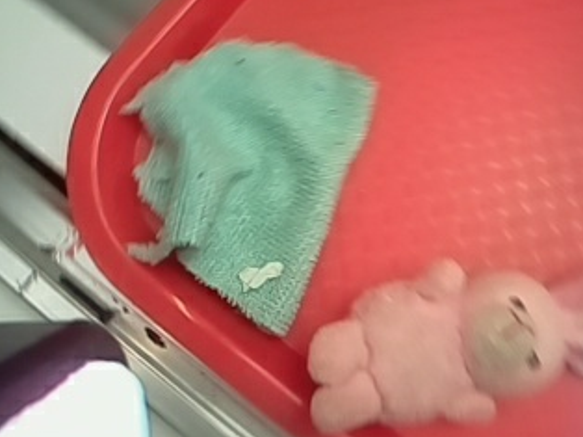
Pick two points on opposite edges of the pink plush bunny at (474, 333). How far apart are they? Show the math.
Real size ≈ 4.1 cm
Edge pixels: (471, 283), (481, 420)
Size in the image = √((481 - 471)² + (420 - 283)²) = 137 px
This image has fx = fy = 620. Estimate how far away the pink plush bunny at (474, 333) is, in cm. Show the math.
Depth = focal length · real size / size in the image = 620 · 4.1 / 137 = 18.6 cm
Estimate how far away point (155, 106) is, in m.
0.209
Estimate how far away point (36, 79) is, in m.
0.237
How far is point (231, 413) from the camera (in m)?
0.195
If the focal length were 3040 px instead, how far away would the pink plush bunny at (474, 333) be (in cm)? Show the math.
Depth = focal length · real size / size in the image = 3040 · 4.1 / 137 = 91.0 cm
